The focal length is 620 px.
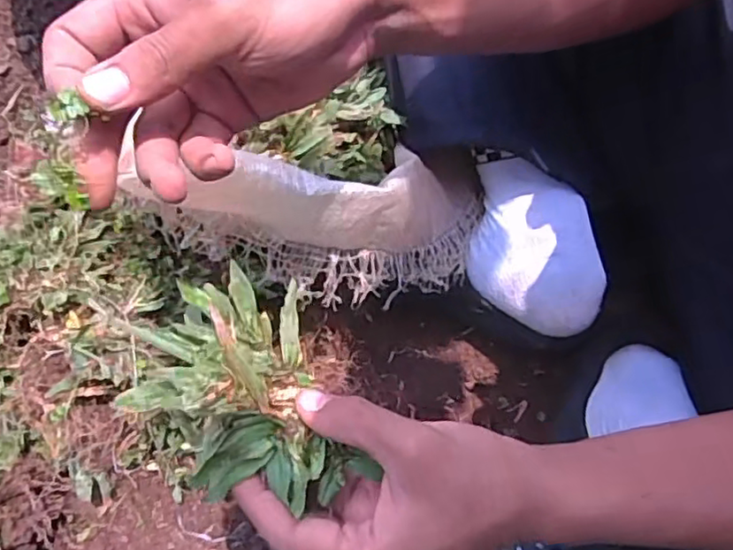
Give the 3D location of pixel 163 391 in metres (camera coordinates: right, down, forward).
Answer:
(-0.102, 0.059, 0.311)

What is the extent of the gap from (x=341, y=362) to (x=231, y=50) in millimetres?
378

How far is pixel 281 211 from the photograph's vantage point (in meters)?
0.401

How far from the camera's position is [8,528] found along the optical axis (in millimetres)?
491

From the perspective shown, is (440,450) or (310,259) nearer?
(440,450)

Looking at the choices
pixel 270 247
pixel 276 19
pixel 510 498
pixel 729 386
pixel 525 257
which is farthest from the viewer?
pixel 729 386

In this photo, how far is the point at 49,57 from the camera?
239mm

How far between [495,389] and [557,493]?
0.348 m

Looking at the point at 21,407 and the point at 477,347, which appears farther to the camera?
the point at 477,347

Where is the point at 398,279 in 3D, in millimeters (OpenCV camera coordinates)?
(24, 4, 468)

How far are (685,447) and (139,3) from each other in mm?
316

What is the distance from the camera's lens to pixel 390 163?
1.677 feet

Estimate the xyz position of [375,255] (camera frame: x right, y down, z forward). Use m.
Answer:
(0.007, -0.014, 0.455)

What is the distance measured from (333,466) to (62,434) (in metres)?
0.293

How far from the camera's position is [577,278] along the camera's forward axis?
0.498 m

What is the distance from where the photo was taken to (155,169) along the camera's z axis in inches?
9.63

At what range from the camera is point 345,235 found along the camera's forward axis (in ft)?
1.399

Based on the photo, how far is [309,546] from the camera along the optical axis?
26.9 cm

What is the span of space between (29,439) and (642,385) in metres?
0.518

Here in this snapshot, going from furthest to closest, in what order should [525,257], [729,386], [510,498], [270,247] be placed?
[729,386] > [525,257] > [270,247] > [510,498]

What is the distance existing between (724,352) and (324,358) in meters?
0.394

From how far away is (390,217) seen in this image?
1.388ft

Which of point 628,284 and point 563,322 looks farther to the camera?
point 628,284
